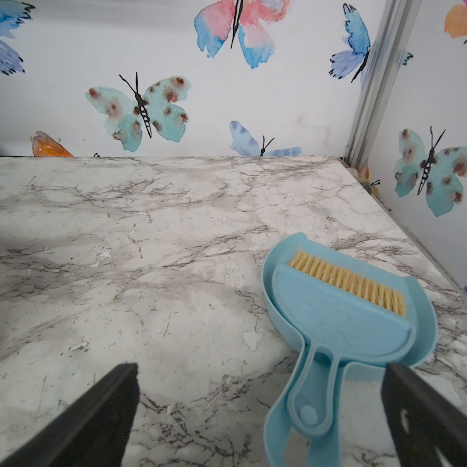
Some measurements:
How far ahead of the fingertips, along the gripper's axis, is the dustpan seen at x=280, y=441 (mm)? 9 mm
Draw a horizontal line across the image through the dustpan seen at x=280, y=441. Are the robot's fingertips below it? no
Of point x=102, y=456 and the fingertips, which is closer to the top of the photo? the fingertips
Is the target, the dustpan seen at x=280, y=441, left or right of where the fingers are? right
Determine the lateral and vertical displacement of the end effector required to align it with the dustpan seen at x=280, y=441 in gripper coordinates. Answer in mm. right by 12 mm and down by 55 mm
